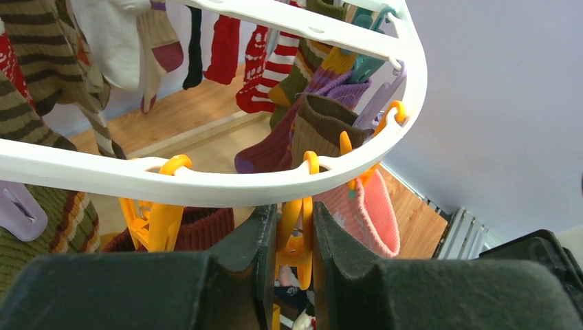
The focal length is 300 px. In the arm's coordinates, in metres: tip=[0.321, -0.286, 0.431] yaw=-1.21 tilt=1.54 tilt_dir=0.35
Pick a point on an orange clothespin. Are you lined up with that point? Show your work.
Orange clothespin: at (295, 216)
Spot straight below the gripper: (295, 204)
Offset right in the picture ≈ -0.003 m
Offset up in the picture ≈ -0.015 m
Picture right, in the arm's axes = (cos(yaw), sin(yaw)) = (cos(-1.21), sin(-1.21)) = (0.353, -0.936)
Picture up, in the arm's axes = (-sin(yaw), cos(yaw)) = (0.936, 0.353)
Move = offset right · picture right + offset up · picture up = -0.003 · (0.353, -0.936) + (-0.015) · (0.936, 0.353) = (-0.015, -0.002) m
New position = tip + move = (0.321, -0.286) + (-0.015, -0.002) = (0.306, -0.288) m
Distance to move = √((-0.015)² + (-0.002)²) = 0.015 m
Lined up (within 0.02 m)? 0.015 < 0.02, so yes
